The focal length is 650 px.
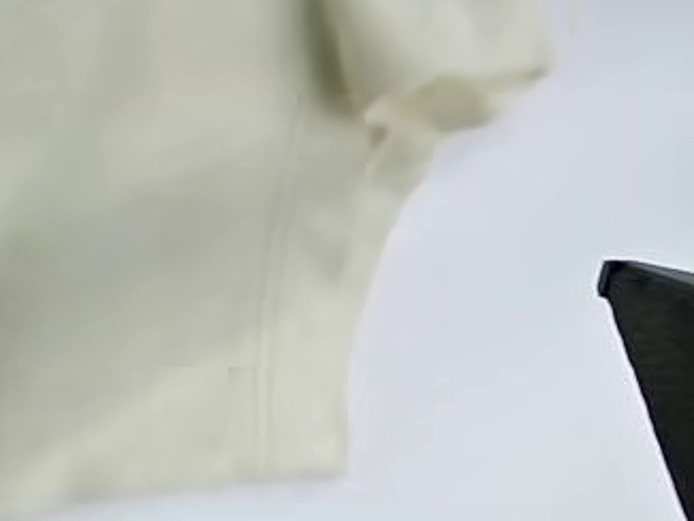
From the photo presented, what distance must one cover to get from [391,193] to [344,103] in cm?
2.7

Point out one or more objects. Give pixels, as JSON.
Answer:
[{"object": "crumpled sleeve", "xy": [436, 7]}]

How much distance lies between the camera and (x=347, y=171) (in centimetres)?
14.2

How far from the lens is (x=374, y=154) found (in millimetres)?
142

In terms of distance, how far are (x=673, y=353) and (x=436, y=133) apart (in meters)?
0.078

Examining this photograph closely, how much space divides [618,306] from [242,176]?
0.072m

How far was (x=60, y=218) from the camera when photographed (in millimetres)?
107

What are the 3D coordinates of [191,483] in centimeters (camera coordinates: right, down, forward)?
(-3.1, 4.4, 12.8)

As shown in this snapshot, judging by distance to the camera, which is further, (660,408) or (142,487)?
(142,487)

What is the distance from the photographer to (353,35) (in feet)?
0.407

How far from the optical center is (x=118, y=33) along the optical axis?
0.371 feet

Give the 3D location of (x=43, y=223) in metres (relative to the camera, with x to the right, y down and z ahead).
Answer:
(-0.051, -0.006, 0.106)

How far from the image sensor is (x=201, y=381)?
12.8 cm

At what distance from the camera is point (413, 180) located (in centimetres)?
15.3

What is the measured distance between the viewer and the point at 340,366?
146mm

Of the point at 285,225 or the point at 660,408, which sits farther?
the point at 285,225

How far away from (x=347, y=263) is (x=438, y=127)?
1.48 inches
